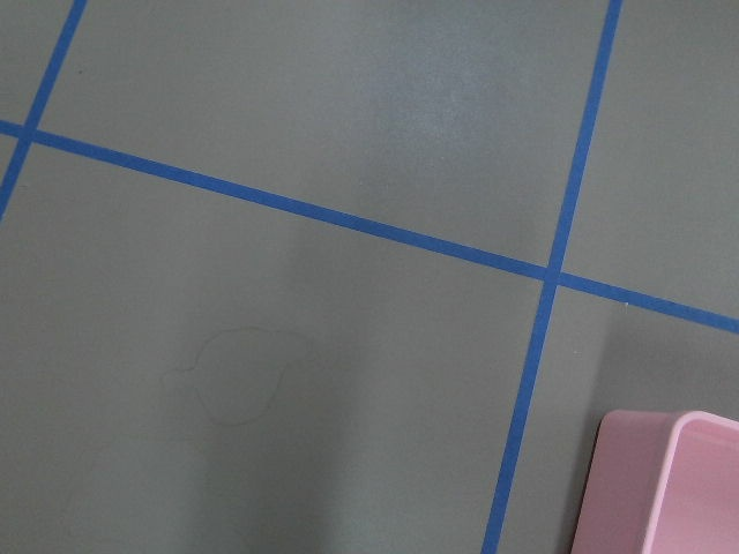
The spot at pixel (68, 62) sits 40.2 cm from the camera.
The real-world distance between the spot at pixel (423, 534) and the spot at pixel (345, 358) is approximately 13.0 cm.
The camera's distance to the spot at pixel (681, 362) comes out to 38.0 cm.
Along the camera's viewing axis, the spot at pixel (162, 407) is 37.0 cm out.
